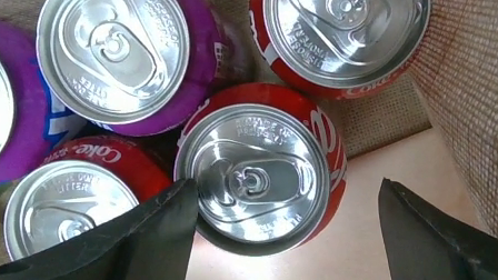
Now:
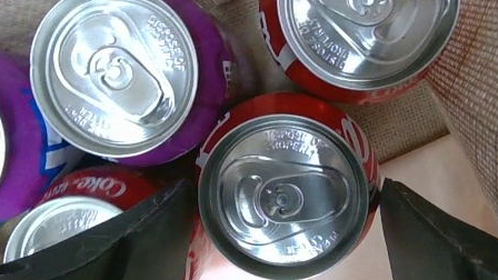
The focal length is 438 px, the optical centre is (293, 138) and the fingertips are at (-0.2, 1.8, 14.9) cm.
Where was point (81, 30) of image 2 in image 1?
[85, 6]
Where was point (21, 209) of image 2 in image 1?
[24, 171]
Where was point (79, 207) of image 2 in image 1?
[77, 170]
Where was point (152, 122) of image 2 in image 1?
[146, 94]
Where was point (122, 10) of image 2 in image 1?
out of view
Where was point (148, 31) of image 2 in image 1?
[146, 10]
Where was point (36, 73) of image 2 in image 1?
[41, 43]
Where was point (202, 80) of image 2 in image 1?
[193, 59]
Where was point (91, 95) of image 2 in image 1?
[91, 65]
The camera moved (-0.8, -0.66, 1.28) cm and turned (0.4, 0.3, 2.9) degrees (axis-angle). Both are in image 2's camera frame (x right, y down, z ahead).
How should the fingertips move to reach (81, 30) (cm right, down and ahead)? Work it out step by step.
Match in image 1: (85, 6)
Lens distortion: small
With the camera's turn undone = (85, 6) rotated by (-0.4, -0.3, -2.9) degrees = (76, 20)
Parallax in y = 20 - 30 = -10 px
Pixels from centre = 20 - 138 = -118 px
Depth = (focal length * move down - pixels from centre * move ahead) / parallax = (438 * (-0.66) - (-118) * 1.28) / (-10) = (-289.08 - (-151.04)) / (-10) = -138.04 / (-10) = 13.8 cm
Right of the camera = (x - centre x) * depth / focal length = (81 - 293) * 13.8 / 438 = -6.7 cm
Down from the camera = (y - centre y) * depth / focal length = (30 - 138) * 13.8 / 438 = -3.4 cm
Offset = (right, down, depth) - fingertips = (-6.7, -3.4, 13.8) - (-0.2, 1.8, 14.9) = (-6.5, -5.2, -1.1) cm
Between the fingers? no
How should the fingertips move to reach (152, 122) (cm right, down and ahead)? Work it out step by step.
Match in image 1: (146, 94)
Lens distortion: small
With the camera's turn undone = (146, 94) rotated by (-0.4, -0.3, -2.9) degrees = (142, 105)
Parallax in y = 105 - 122 = -17 px
Pixels from centre = 105 - 138 = -33 px
Depth = (focal length * move down - pixels from centre * move ahead) / parallax = (438 * (-0.66) - (-33) * 1.28) / (-17) = (-289.08 - (-42.24)) / (-17) = -246.84 / (-17) = 14.5 cm
Right of the camera = (x - centre x) * depth / focal length = (152 - 293) * 14.5 / 438 = -4.7 cm
Down from the camera = (y - centre y) * depth / focal length = (122 - 138) * 14.5 / 438 = -0.5 cm
Offset = (right, down, depth) - fingertips = (-4.7, -0.5, 14.5) - (-0.2, 1.8, 14.9) = (-4.5, -2.3, -0.4) cm
Between the fingers? no
